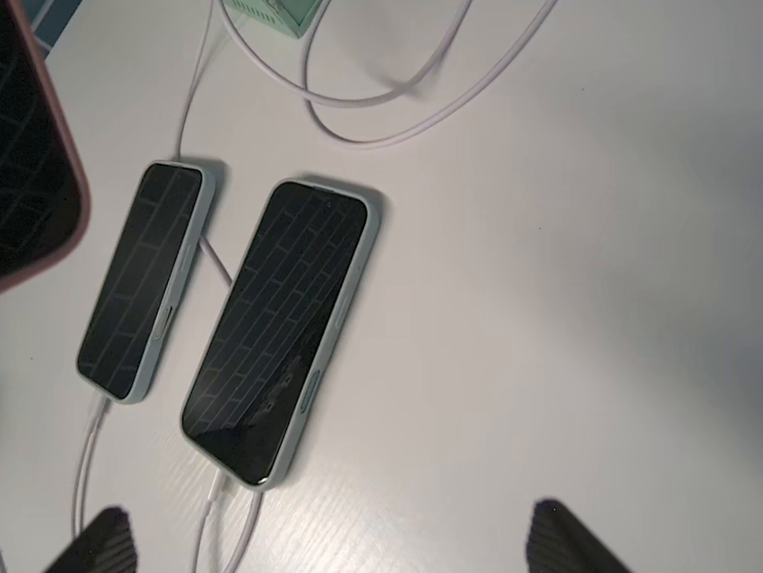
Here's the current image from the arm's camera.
(1) Camera view: the phone at pixel (254, 389) left or right of the gripper?
Solution: Left
(2) How much approach distance remains between the fingertips and the phone at pixel (254, 389) (m)?
Solution: 0.151 meters
